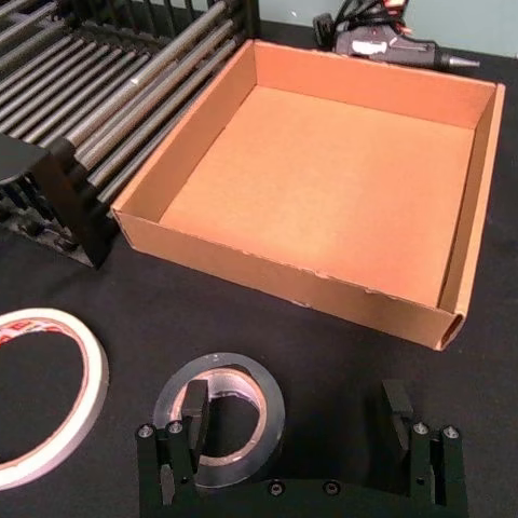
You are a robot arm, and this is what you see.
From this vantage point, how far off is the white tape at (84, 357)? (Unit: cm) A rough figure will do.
22
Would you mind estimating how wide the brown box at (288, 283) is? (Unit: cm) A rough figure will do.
20
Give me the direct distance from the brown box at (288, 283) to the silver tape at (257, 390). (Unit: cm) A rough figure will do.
6
